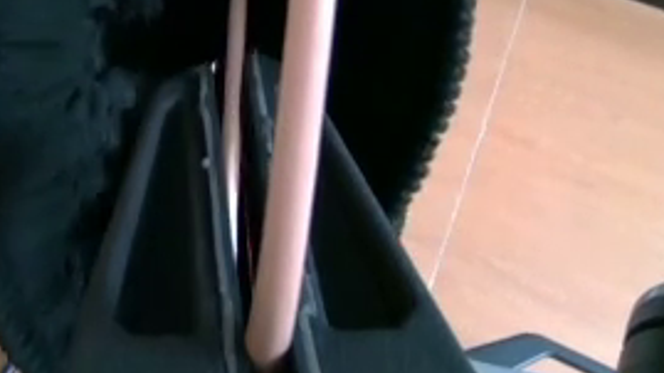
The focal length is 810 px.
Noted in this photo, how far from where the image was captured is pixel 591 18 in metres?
1.591

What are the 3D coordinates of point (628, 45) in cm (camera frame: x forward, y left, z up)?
(157.3, -52.3, 25.9)

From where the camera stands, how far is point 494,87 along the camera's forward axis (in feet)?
4.856

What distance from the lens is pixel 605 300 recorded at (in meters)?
1.319

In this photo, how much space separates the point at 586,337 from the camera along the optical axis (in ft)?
4.219

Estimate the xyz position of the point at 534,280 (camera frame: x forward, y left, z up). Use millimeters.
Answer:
(1314, -295, -138)

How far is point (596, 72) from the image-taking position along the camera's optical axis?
5.018 feet

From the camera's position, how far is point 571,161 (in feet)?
4.690

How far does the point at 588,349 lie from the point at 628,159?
35.1cm

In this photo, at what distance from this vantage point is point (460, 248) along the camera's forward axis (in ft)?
4.325

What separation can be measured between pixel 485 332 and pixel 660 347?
85.4cm

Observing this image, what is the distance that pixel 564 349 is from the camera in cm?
101.8

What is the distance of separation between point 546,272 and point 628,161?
26.7 cm

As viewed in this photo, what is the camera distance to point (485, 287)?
1.293 m

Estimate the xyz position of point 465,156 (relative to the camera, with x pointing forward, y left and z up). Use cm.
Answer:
(140.1, -21.1, 5.2)
